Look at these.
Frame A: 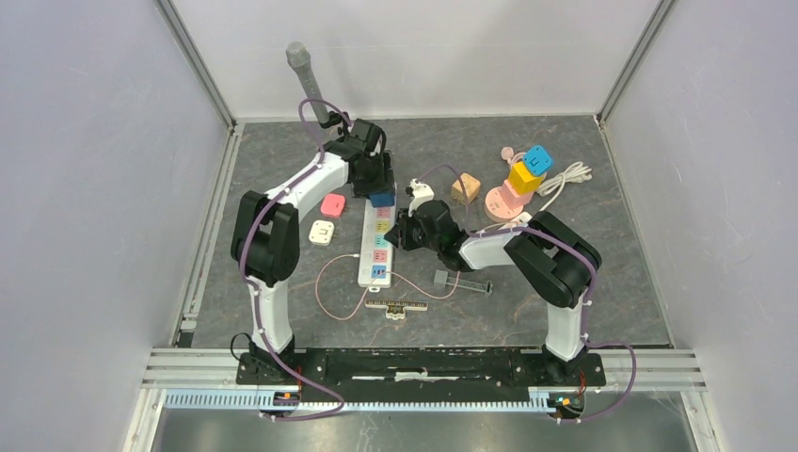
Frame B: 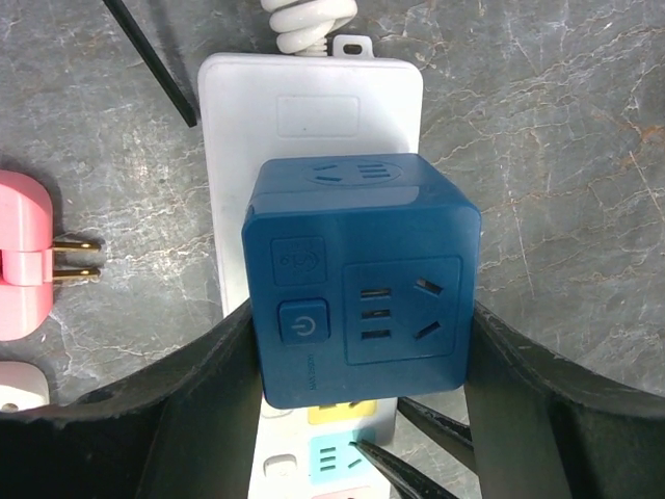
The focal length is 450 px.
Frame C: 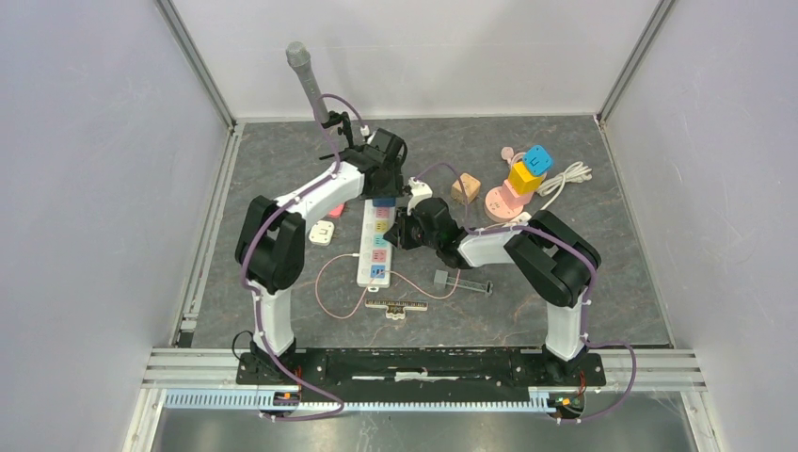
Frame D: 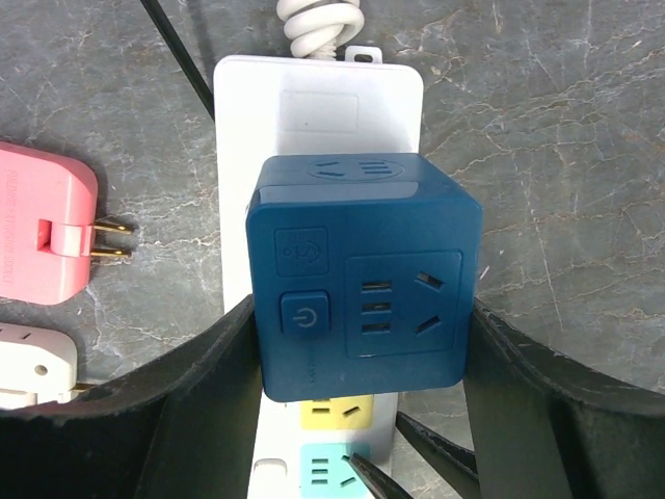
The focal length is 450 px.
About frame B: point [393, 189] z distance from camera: 11.9 centimetres
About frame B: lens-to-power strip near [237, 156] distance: 15.7 centimetres
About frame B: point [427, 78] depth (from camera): 19.0 centimetres
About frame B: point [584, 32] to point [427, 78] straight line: 7.8 centimetres
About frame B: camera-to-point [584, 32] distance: 19.3 centimetres
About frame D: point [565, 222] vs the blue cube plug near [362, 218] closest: the blue cube plug near [362, 218]
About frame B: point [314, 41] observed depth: 15.9 centimetres
